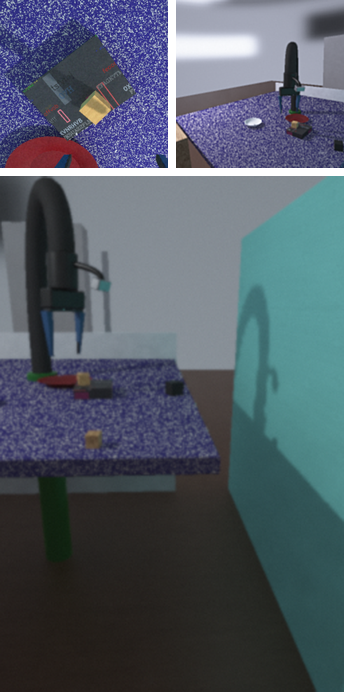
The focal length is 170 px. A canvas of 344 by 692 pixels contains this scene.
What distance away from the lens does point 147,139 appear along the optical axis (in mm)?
254

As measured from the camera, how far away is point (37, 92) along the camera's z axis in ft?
0.75

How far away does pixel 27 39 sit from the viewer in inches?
9.66

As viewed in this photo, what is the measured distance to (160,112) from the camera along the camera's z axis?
244 millimetres

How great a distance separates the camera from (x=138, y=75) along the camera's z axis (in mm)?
238

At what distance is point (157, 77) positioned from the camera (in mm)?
236
